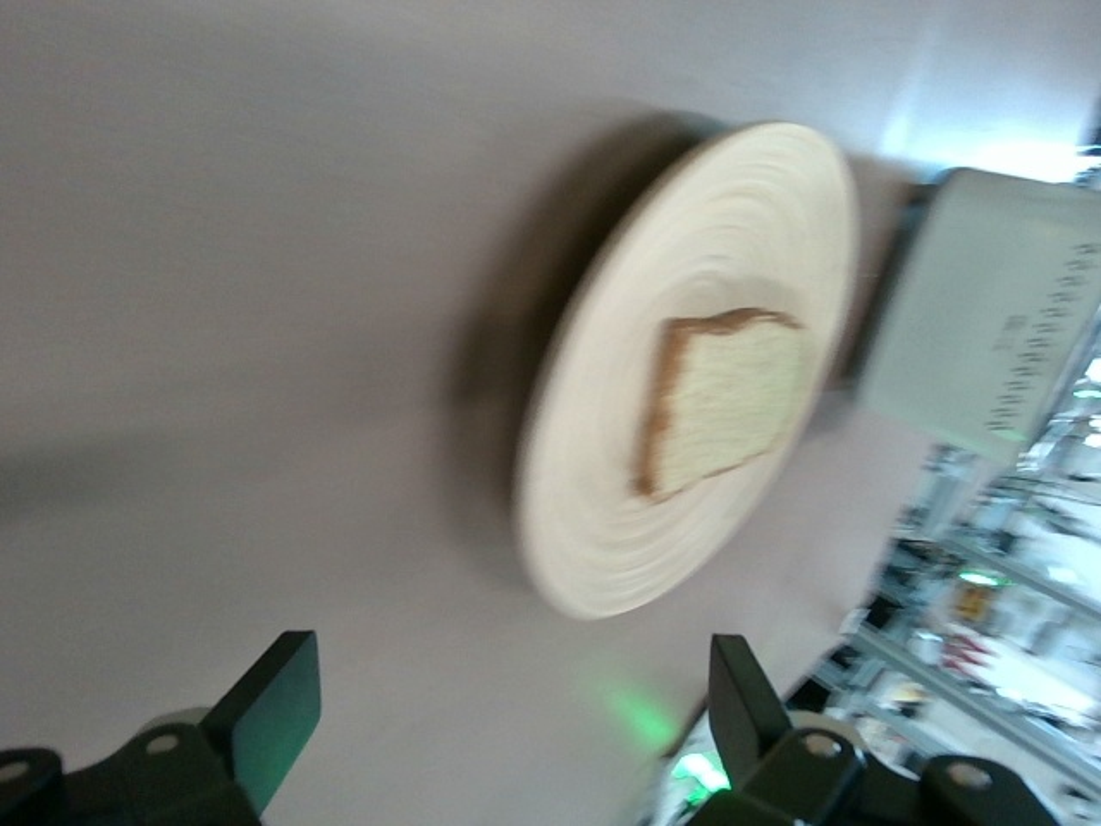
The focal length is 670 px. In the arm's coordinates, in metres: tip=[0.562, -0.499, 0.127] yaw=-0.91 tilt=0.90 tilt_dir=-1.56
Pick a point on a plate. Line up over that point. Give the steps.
Plate: pixel (601, 517)
Going straight down, the gripper lands at: (273, 456)
Gap right in the picture ≈ 0.162 m
Gap up in the picture ≈ -0.121 m
Picture right, in the arm's axes = (cos(yaw), sin(yaw)) = (cos(-0.91), sin(-0.91)) = (0.614, -0.790)
Picture up, in the arm's axes = (-sin(yaw), cos(yaw)) = (0.790, 0.614)
Move = gap right × picture right + gap up × picture up = 0.162 × (0.614, -0.790) + (-0.121) × (0.790, 0.614) = (0.004, -0.202) m
Goal = tip + move = (0.562, -0.499) + (0.004, -0.202) = (0.566, -0.701) m
Length of the move = √(0.004² + (-0.202)²) = 0.202 m
Lined up before moving (within 0.02 m)? 0.202 ≥ 0.02, so no
